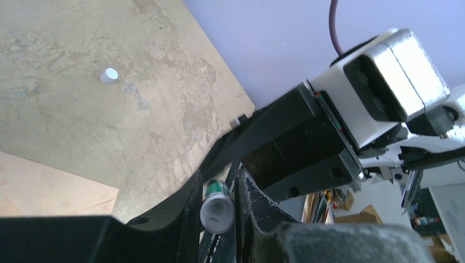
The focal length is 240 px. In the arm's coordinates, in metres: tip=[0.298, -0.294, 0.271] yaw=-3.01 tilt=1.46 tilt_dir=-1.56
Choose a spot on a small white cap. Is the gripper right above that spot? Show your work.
Small white cap: at (108, 76)
Spot straight below the gripper: (70, 225)
Offset right in the picture ≈ -0.029 m (measured in the arm's xy plane; from this camera angle, the point appears right of the landing spot)
Offset up in the picture ≈ 0.218 m
Picture right, in the arm's axes = (cos(yaw), sin(yaw)) = (cos(-3.01), sin(-3.01)) = (-0.991, -0.131)
Picture up, in the arm's axes = (-sin(yaw), cos(yaw)) = (0.131, -0.991)
Move = offset right × picture right + offset up × picture up = -0.029 × (-0.991, -0.131) + 0.218 × (0.131, -0.991) = (0.057, -0.212) m
New position = tip + move = (0.298, -0.294) + (0.057, -0.212) = (0.355, -0.506) m
Length of the move = √(0.057² + (-0.212)²) = 0.220 m
Lined up (within 0.02 m)? 0.220 ≥ 0.02, so no
